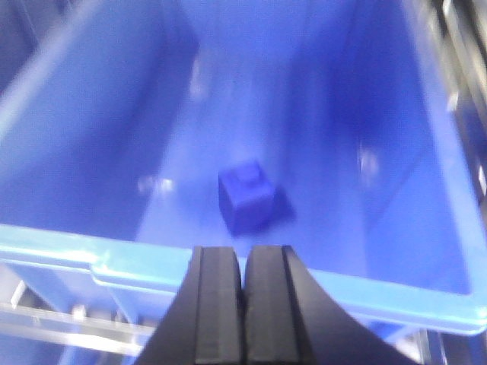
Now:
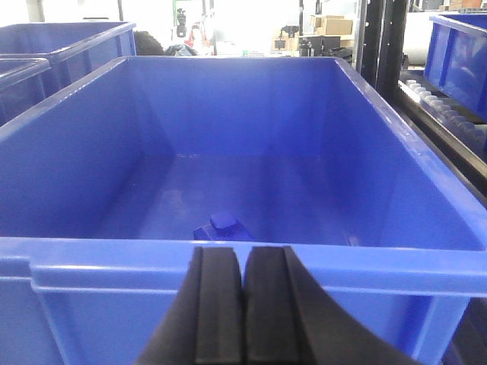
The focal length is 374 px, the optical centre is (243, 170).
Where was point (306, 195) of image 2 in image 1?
[329, 119]
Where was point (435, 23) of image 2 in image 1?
out of view
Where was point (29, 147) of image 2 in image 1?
[61, 87]
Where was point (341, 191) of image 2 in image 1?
[365, 124]
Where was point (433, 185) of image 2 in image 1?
[448, 202]
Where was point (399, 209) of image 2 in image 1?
[413, 192]
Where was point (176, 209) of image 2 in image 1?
[201, 123]
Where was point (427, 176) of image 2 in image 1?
[446, 188]
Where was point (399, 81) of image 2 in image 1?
out of view
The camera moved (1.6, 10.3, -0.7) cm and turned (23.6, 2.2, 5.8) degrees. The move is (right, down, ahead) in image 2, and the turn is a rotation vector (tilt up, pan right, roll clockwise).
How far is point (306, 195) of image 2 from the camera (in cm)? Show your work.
Same point in image 1: (329, 119)
Lens distortion: small
Corrected for the turn = (329, 119) rotated by (-23.6, -2.2, -5.8) degrees = (318, 268)
Shift in y = 268 - 195 = 73 px
Pixels from centre = 268 - 170 = 98 px
Depth = (focal length * move down - pixels from centre * move ahead) / shift = (374 * 10.3 - 98 * (-0.7)) / 73 = (3852.2 - (-68.6)) / 73 = 3920.8 / 73 = 53.7 cm
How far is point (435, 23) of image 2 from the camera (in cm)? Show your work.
Same point in image 1: out of view, so can't triangulate
Depth by eye ≈ 90.4 cm
